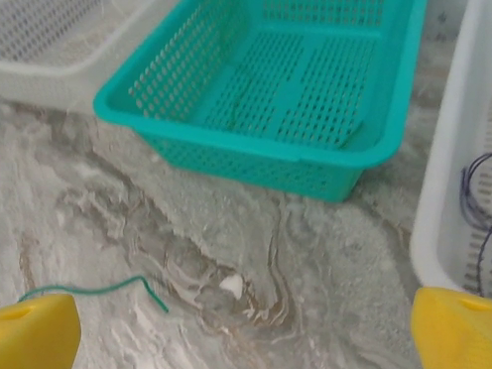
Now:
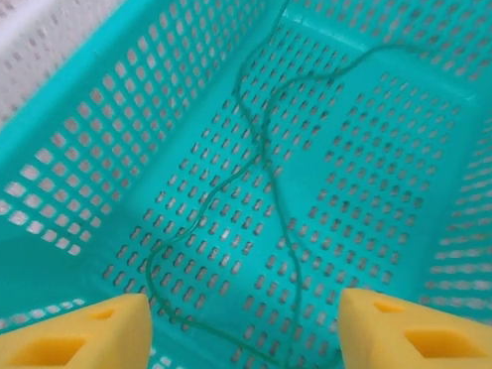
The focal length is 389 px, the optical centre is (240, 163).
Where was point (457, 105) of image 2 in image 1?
[374, 41]
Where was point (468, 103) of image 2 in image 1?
[380, 38]
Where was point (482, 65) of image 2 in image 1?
[378, 14]
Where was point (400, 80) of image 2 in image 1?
[336, 39]
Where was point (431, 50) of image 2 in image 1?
[348, 16]
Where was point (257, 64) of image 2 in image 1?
[250, 52]
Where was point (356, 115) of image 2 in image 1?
[314, 59]
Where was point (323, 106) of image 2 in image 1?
[293, 60]
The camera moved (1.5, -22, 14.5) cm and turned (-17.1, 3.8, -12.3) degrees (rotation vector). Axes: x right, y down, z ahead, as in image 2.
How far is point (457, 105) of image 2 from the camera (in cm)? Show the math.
Same point in image 1: (374, 41)
Lens distortion: small
Without the rotation = (374, 41) rotated by (17.1, -3.8, 12.3) degrees = (401, -63)
Disparity in y = -63 - 105 = -168 px
Pixels from centre = -63 - 163 = -226 px
Depth = (focal length · move down - pixels from centre · move ahead) / disparity = (389 · (-22) - (-226) · 14.5) / (-168) = (-8558 - (-3277)) / (-168) = -5281 / (-168) = 31.4 cm
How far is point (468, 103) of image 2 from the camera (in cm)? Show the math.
Same point in image 1: (380, 38)
Lens distortion: small
Without the rotation = (380, 38) rotated by (17.1, -3.8, 12.3) degrees = (408, -65)
Disparity in y = -65 - 103 = -168 px
Pixels from centre = -65 - 163 = -228 px
Depth = (focal length · move down - pixels from centre · move ahead) / disparity = (389 · (-22) - (-228) · 14.5) / (-168) = (-8558 - (-3306)) / (-168) = -5252 / (-168) = 31.3 cm
